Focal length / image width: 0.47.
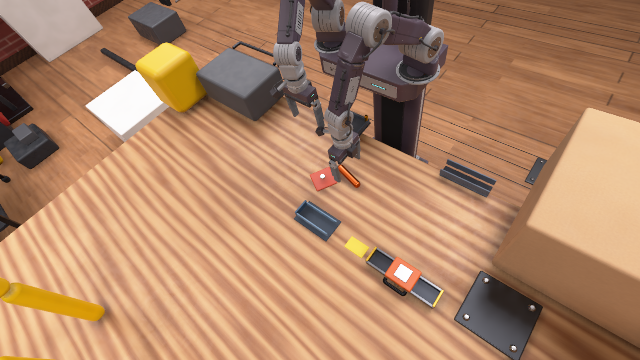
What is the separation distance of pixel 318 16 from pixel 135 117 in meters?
1.85

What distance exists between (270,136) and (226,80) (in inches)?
13.50

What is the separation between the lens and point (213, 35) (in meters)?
3.53

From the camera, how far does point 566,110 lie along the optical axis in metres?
2.19

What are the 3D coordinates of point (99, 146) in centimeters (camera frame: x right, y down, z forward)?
(-199.4, -30.3, 281.6)

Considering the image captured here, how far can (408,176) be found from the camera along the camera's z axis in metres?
1.21

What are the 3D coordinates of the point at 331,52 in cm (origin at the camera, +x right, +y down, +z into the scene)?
(4.4, -49.3, 120.3)

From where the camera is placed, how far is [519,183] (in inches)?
76.70

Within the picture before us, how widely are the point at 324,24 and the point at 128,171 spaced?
1.12m

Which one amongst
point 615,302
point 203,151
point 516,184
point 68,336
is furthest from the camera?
point 516,184

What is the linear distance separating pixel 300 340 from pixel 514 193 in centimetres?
163.5

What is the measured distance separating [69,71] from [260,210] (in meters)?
3.86

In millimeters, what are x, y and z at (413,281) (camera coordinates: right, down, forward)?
(284, 309, 947)

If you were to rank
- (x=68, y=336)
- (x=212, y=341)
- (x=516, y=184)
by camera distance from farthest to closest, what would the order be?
(x=516, y=184) → (x=68, y=336) → (x=212, y=341)

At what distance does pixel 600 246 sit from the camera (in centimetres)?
68.4

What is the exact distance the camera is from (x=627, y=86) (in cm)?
220.9

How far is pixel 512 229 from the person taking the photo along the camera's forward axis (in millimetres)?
931

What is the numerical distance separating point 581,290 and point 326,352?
2.286 feet

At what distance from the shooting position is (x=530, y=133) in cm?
213.2

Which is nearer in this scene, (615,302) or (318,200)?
(615,302)

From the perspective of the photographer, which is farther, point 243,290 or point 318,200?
point 318,200

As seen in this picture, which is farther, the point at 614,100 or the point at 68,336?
the point at 614,100

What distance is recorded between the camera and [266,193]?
1.28 m
